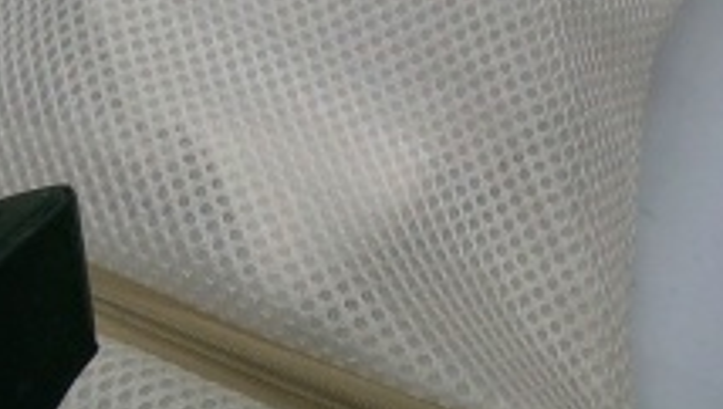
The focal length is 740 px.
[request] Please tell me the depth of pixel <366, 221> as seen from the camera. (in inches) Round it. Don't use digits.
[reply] six inches
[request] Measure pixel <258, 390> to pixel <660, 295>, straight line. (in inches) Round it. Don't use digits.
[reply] four inches
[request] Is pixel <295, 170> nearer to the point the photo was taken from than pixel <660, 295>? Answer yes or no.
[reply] yes
